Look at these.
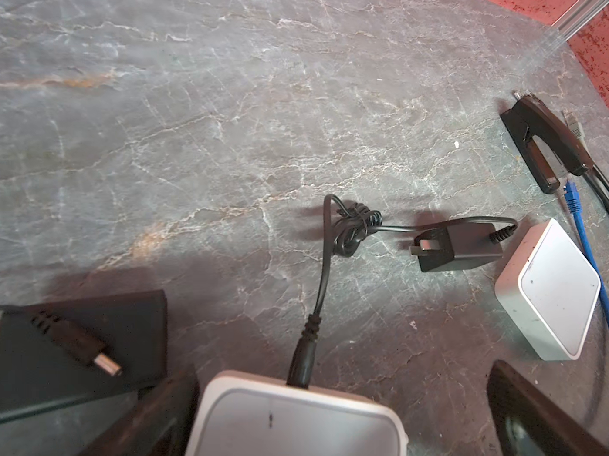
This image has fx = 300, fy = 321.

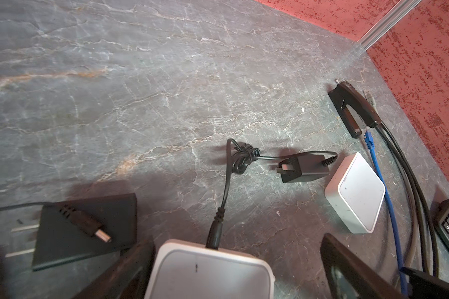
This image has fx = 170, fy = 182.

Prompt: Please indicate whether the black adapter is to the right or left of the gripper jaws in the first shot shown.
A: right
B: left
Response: A

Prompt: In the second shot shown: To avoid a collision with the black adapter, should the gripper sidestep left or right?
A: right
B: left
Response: B

